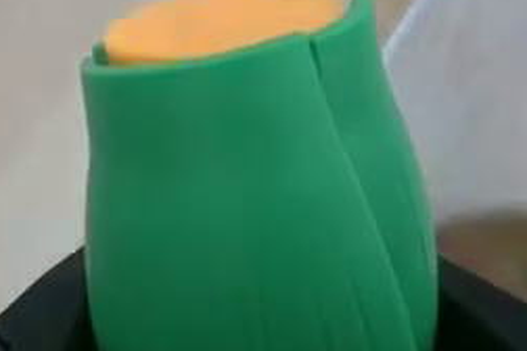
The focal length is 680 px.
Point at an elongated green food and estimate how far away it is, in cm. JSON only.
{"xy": [251, 287], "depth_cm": 6.4}
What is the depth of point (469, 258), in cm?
23.3
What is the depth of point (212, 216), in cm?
6.4
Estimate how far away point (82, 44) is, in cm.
27.6
